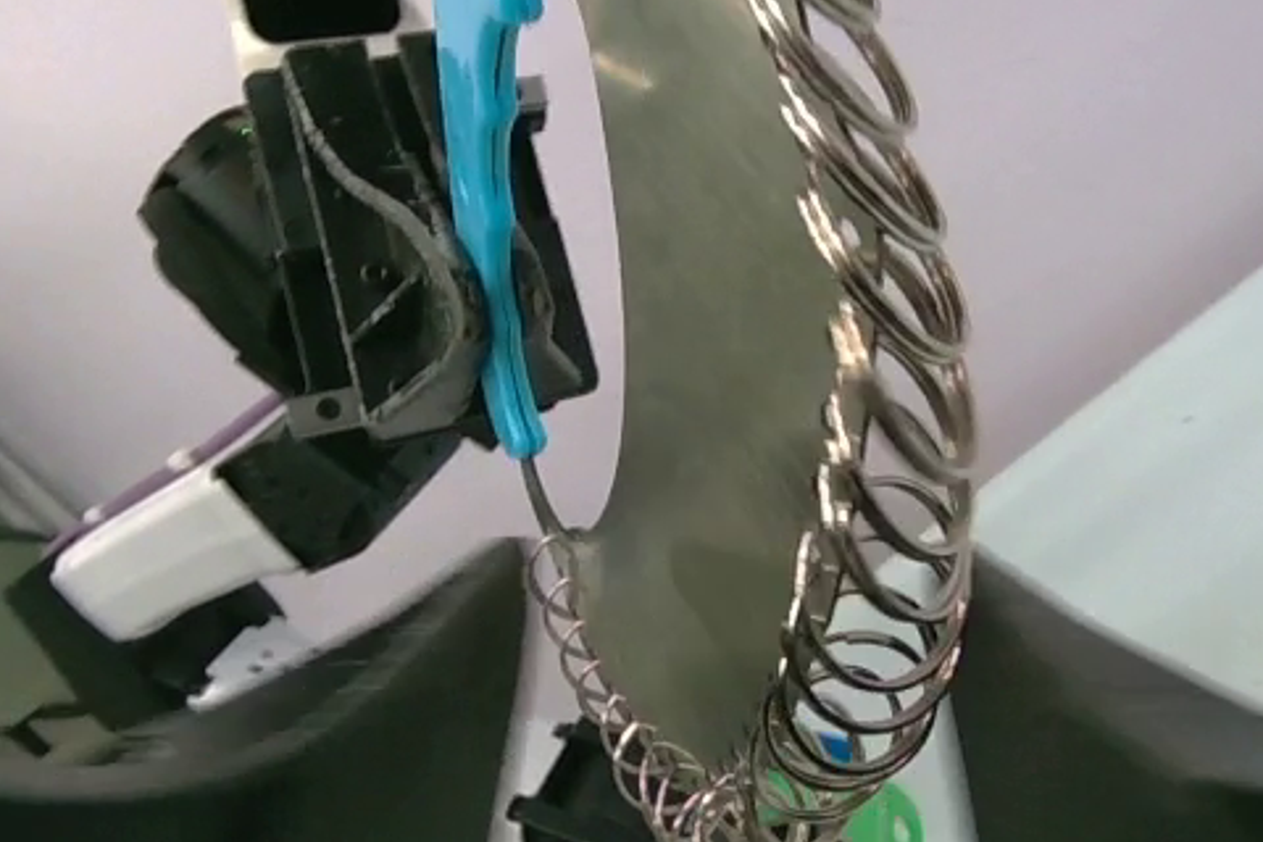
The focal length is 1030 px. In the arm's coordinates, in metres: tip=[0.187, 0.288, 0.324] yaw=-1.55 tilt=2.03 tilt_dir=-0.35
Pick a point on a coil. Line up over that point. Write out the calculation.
Coil: pixel (753, 824)
Where the gripper would land: (729, 559)
Gap right in the picture ≈ -0.018 m (measured parallel to the ground, though from here the point appears right of the landing spot)
Gap up in the picture ≈ -0.015 m
Picture right, in the arm's axes = (cos(yaw), sin(yaw)) = (cos(-1.55), sin(-1.55)) = (0.021, -1.000)
Picture up, in the arm's axes = (-sin(yaw), cos(yaw)) = (1.000, 0.021)
Move = gap right × picture right + gap up × picture up = -0.018 × (0.021, -1.000) + (-0.015) × (1.000, 0.021) = (-0.015, 0.018) m
New position = tip + move = (0.187, 0.288) + (-0.015, 0.018) = (0.172, 0.306) m
Distance to move = √((-0.015)² + 0.018²) = 0.023 m
Already lined up (within 0.02 m)? 0.023 ≥ 0.02, so no
